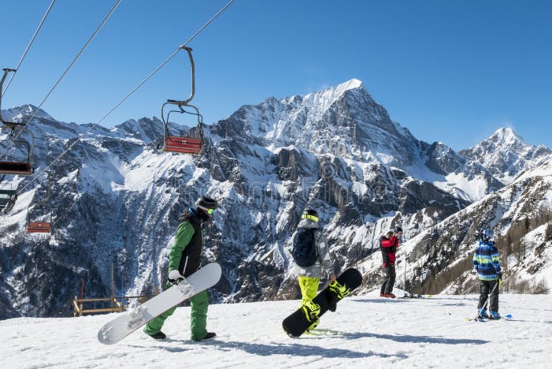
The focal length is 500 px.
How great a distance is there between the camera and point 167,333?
10070 mm

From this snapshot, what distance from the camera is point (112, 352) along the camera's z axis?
8.16 meters

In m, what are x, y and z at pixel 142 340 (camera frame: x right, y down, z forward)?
(-2.45, 2.85, 9.16)

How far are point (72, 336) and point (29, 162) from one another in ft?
42.5

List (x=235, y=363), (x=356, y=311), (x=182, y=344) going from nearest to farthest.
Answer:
(x=235, y=363) → (x=182, y=344) → (x=356, y=311)

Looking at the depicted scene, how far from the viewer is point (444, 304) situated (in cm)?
1606

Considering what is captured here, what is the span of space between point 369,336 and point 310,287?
4.73ft

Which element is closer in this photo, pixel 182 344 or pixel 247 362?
pixel 247 362

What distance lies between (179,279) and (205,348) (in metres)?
1.23

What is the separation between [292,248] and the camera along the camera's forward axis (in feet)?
32.0

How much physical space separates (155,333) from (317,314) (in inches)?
117

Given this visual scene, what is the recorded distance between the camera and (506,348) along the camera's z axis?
8152mm

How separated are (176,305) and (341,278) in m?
3.09

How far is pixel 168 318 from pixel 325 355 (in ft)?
20.5

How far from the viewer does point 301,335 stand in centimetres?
946

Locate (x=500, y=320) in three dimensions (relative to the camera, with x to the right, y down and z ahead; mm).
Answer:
(5415, 3279, 12029)

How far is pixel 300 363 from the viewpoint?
23.7 feet

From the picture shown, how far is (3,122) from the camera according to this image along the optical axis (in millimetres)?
15466

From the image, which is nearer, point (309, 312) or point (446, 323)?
point (309, 312)

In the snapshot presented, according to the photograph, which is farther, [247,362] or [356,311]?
[356,311]

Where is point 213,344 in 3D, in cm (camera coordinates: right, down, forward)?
(-108, 279, 872)

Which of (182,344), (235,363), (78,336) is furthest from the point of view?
(78,336)

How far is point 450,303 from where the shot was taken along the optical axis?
16789 millimetres
